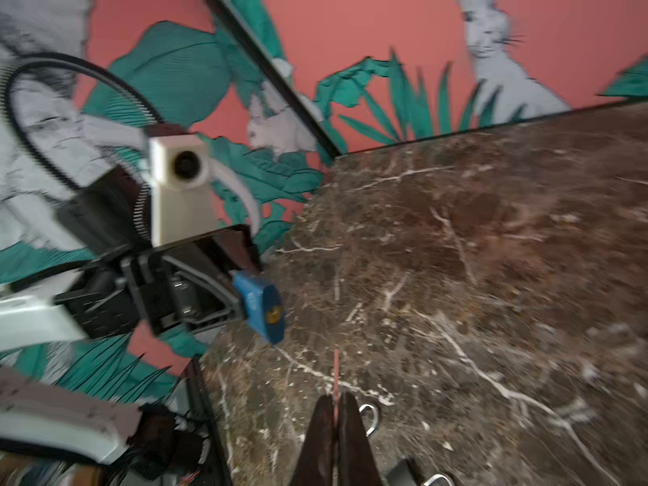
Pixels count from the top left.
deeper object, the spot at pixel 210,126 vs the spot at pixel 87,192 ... the spot at pixel 210,126
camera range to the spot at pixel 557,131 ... 388 mm
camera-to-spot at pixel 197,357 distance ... 769 mm
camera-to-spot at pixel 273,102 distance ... 822 mm
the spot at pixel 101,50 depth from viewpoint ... 609 mm
